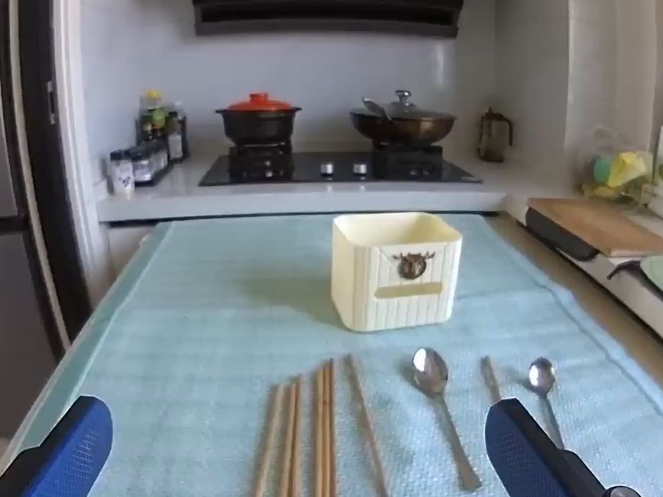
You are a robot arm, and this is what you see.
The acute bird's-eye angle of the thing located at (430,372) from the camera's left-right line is 84 degrees.
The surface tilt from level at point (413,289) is 88 degrees.
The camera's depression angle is 22 degrees.
